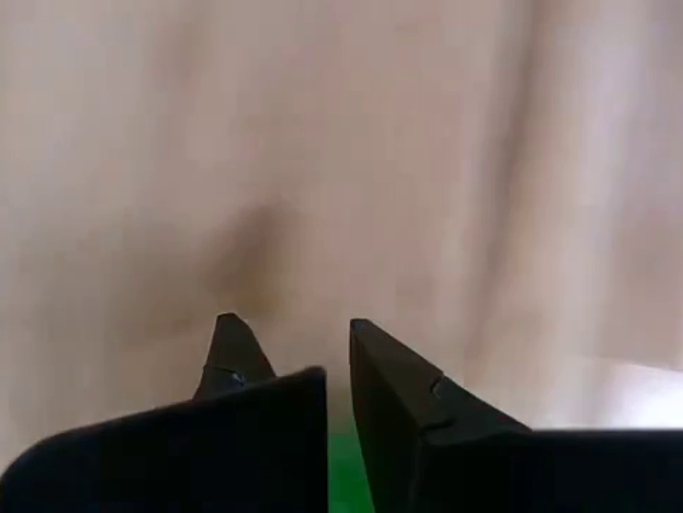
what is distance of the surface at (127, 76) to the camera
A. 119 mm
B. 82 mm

A

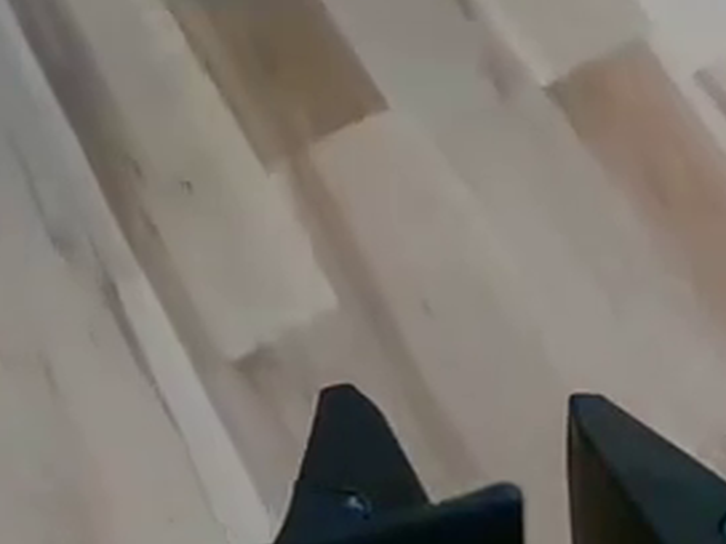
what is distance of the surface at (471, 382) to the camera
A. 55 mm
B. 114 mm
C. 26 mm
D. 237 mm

D

